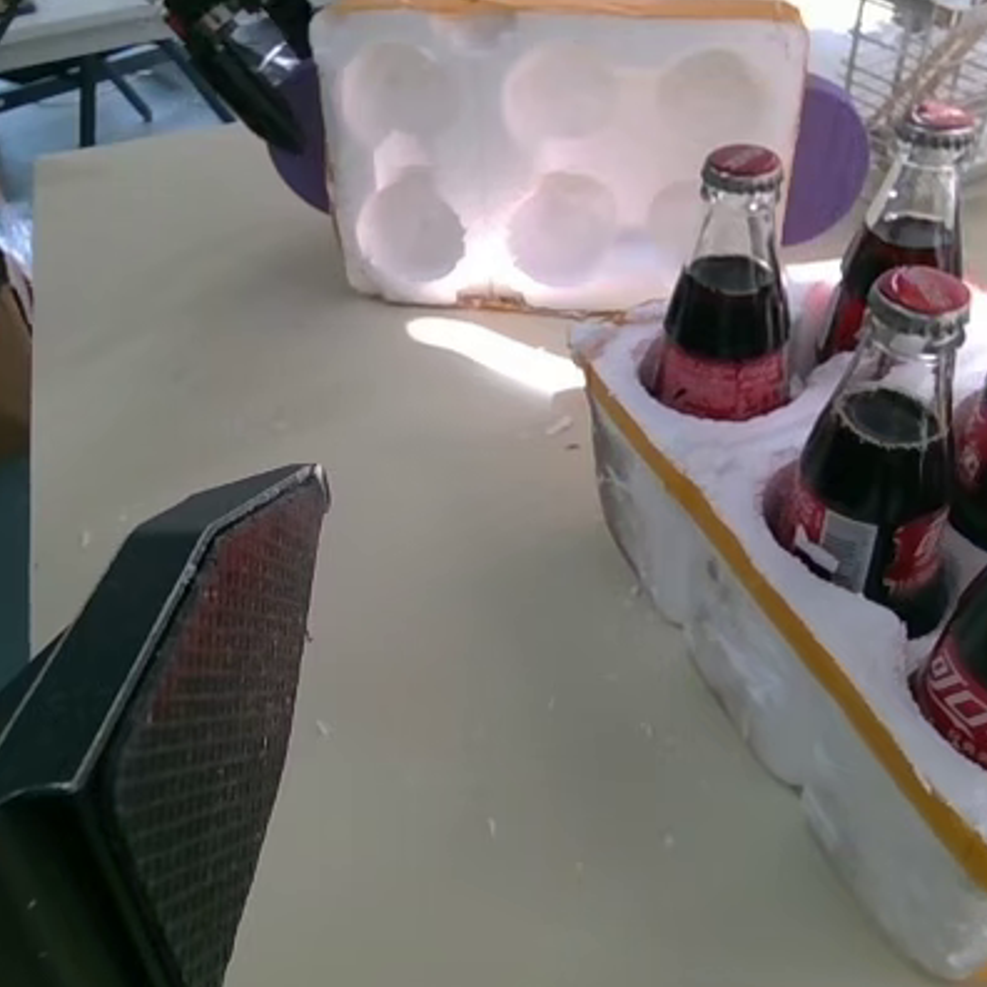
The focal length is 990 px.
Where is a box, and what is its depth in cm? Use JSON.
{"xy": [552, 143], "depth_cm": 52.2}
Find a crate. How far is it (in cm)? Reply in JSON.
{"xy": [836, 716], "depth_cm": 28.4}
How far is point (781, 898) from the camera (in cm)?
32.6
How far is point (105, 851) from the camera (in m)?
0.058
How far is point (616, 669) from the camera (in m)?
0.400
